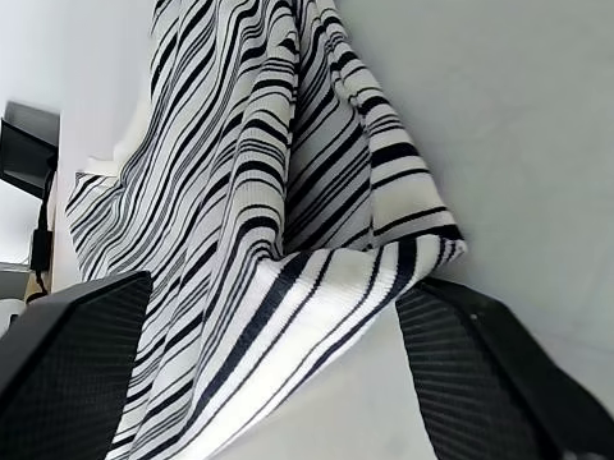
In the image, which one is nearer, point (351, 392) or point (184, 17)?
point (351, 392)

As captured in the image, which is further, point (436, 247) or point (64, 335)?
point (436, 247)

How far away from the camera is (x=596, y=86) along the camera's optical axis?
0.085 metres

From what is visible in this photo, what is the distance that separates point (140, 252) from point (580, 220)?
0.784 ft

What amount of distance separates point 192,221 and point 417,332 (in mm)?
142

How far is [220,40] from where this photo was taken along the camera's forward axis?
0.199m

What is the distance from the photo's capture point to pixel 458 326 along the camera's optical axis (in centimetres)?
7.1

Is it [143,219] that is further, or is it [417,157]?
[143,219]

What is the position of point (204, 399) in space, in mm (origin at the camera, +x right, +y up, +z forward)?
(-38, -63, 138)

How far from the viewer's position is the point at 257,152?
12.5 cm

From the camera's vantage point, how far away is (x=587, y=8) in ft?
0.291

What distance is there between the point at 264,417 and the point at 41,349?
9.9 centimetres

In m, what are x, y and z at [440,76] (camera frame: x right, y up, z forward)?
(0.035, 0.041, 0.109)

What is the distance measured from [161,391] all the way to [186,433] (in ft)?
0.127

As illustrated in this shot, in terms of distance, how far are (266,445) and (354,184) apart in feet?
0.322

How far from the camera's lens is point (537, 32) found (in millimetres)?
95

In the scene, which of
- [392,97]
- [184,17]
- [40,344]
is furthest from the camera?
[184,17]

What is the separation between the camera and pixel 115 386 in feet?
0.250

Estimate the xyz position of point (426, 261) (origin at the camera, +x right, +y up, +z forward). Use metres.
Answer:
(0.026, -0.007, 0.086)

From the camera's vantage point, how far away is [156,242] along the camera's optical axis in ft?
0.761

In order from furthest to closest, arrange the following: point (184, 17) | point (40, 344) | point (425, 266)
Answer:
point (184, 17)
point (425, 266)
point (40, 344)

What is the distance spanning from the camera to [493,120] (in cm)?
9.7

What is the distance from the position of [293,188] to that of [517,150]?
0.072 metres
